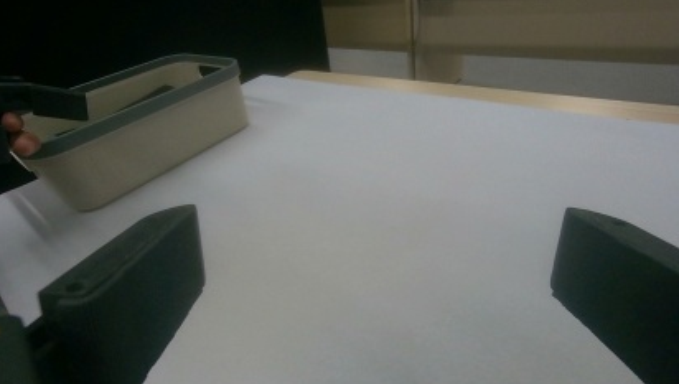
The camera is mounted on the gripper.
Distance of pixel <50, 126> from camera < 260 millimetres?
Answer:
nope
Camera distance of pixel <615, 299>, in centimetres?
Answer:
Depth: 7.0 centimetres.
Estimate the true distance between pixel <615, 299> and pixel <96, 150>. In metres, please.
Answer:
They're about 0.435 metres apart.
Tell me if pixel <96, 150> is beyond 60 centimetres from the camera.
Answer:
nope
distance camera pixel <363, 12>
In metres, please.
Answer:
That's 1.811 metres.
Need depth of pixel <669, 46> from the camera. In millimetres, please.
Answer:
It's roughly 1227 millimetres from the lens.
